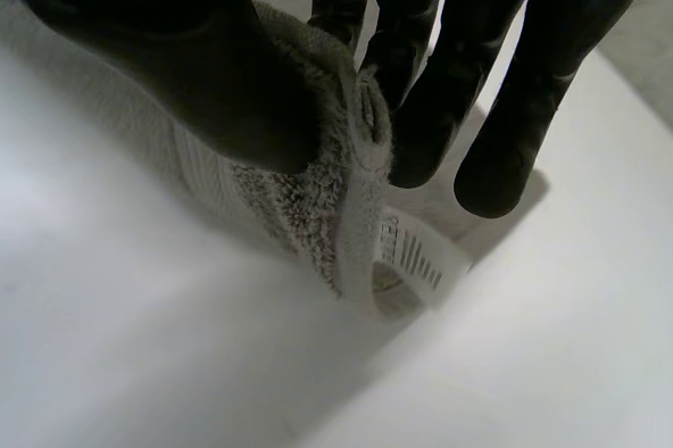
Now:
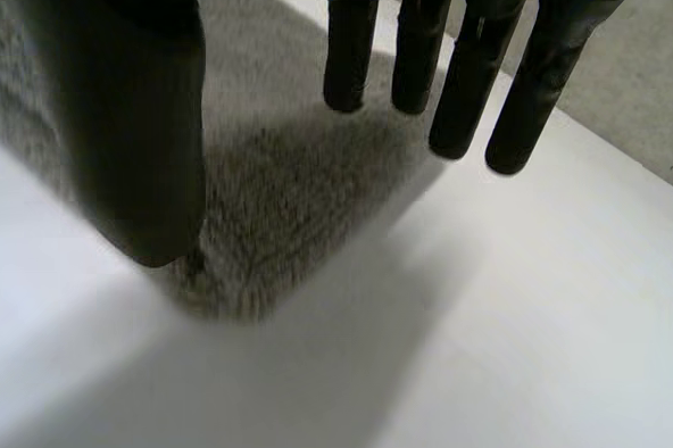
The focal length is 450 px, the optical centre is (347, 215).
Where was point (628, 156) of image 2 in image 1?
[654, 114]
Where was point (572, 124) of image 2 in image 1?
[606, 72]
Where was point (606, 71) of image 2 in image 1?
[657, 23]
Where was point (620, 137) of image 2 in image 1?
[652, 93]
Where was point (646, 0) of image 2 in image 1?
out of view
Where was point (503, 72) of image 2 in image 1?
hidden
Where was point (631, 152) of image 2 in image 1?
[659, 111]
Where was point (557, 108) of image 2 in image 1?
[600, 54]
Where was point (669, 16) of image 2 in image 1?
out of view
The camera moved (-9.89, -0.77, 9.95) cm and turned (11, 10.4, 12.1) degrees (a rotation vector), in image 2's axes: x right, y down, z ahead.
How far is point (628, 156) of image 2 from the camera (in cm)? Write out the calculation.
Same point in image 1: (654, 114)
Lens distortion: small
With the camera's turn undone = (654, 114) rotated by (-11, -10.4, -12.1) degrees = (524, 161)
Disparity in x = 524 - 628 = -104 px
Pixels from centre = 524 - 347 = 177 px
Depth = (focal length * move right - pixels from centre * move ahead) / disparity = (450 * (-9.89) - 177 * 9.95) / (-104) = (-4450.5 - 1761.15) / (-104) = -6211.65 / (-104) = 59.7 cm
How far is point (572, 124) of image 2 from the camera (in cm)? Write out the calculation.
Same point in image 1: (606, 72)
Lens distortion: small
With the camera's turn undone = (606, 72) rotated by (-11, -10.4, -12.1) degrees = (476, 133)
Disparity in x = 476 - 572 = -96 px
Pixels from centre = 476 - 347 = 129 px
Depth = (focal length * move right - pixels from centre * move ahead) / disparity = (450 * (-9.89) - 129 * 9.95) / (-96) = (-4450.5 - 1283.55) / (-96) = -5734.05 / (-96) = 59.7 cm
